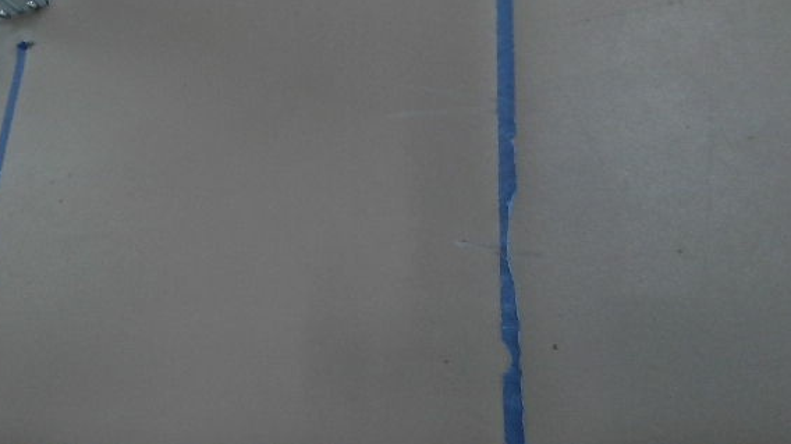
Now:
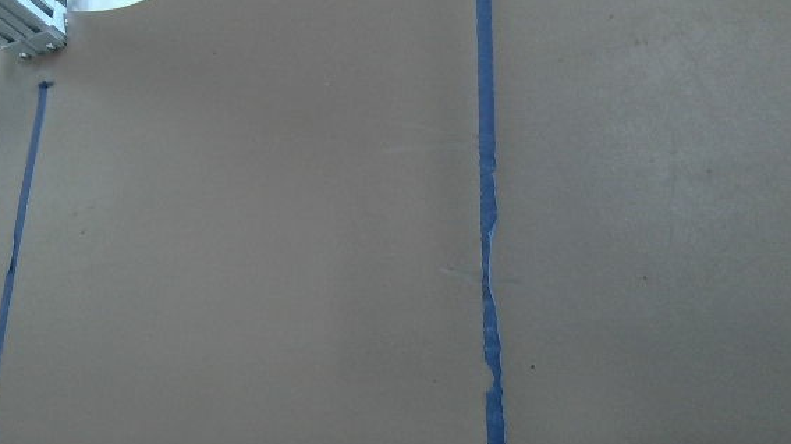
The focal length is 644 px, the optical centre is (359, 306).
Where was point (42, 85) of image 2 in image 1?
[21, 46]
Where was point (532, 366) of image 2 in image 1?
[555, 346]
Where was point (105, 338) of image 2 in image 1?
[82, 314]
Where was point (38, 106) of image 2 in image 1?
[16, 68]
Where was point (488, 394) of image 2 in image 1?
[505, 376]
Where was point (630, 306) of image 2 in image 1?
[663, 282]
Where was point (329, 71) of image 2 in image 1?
[333, 31]
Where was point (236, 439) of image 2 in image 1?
[224, 423]
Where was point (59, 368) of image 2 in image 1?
[31, 345]
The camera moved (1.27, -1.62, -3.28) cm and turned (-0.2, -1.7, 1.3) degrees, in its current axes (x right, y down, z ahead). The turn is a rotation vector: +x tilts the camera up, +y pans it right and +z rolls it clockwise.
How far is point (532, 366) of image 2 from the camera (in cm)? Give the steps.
Match in image 1: (555, 346)
Lens distortion: small
With the camera's turn undone = (555, 346) rotated by (0.2, 1.7, -1.3) degrees = (577, 339)
Disparity in x = 577 - 532 = 45 px
Pixels from centre = 577 - 359 = 218 px
Depth = (focal length × move right - pixels from centre × move ahead) / disparity = (644 × 1.27 - 218 × (-3.28)) / 45 = (817.88 - (-715.04)) / 45 = 1532.92 / 45 = 34.1 cm
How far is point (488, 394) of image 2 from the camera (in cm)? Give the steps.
Match in image 1: (505, 376)
Lens distortion: small
With the camera's turn undone = (505, 376) rotated by (0.2, 1.7, -1.3) degrees = (527, 371)
Disparity in x = 527 - 488 = 39 px
Pixels from centre = 527 - 359 = 168 px
Depth = (focal length × move right - pixels from centre × move ahead) / disparity = (644 × 1.27 - 168 × (-3.28)) / 39 = (817.88 - (-551.04)) / 39 = 1368.92 / 39 = 35.1 cm
